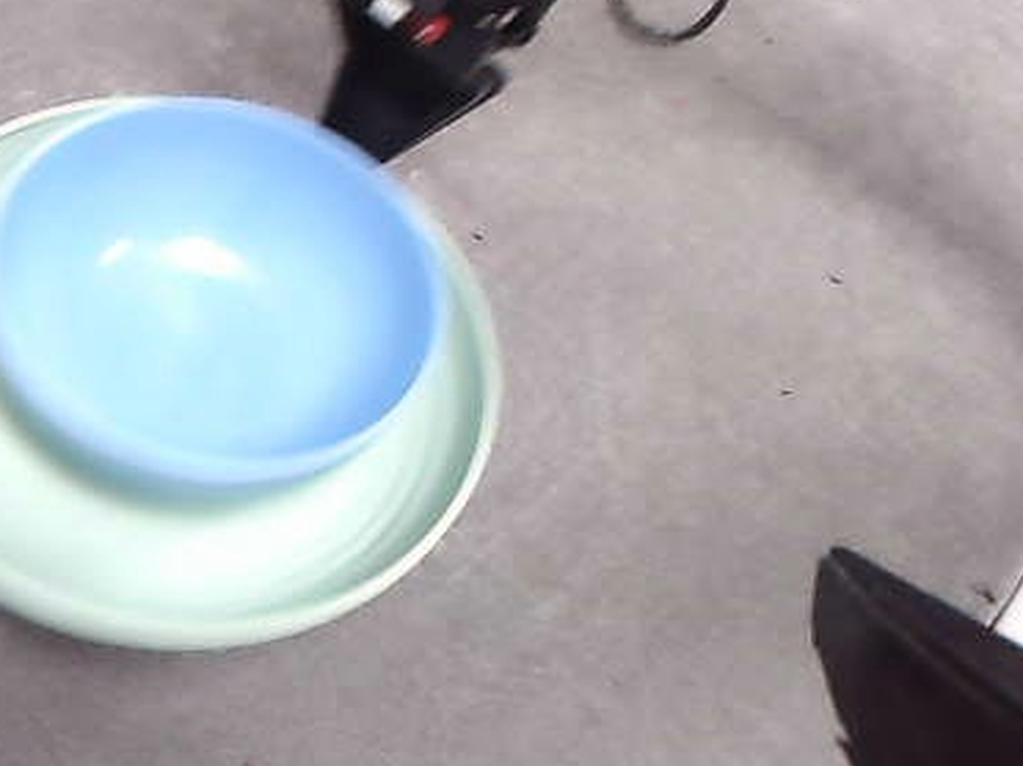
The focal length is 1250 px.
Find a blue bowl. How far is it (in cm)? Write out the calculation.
Location: (210, 296)
Opposite edges: (22, 168), (387, 411)
Span in pixels = √((387 − 22)² + (411 − 168)²) = 438 px
Actual span ≈ 14.5 cm
Depth = focal length × actual span ÷ span in pixels = 1250 × 14.5 ÷ 438 = 41.4 cm
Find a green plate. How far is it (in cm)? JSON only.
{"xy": [111, 563], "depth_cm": 38.3}
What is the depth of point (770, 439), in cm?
50.7
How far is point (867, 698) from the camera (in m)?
0.110
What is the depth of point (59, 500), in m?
0.388
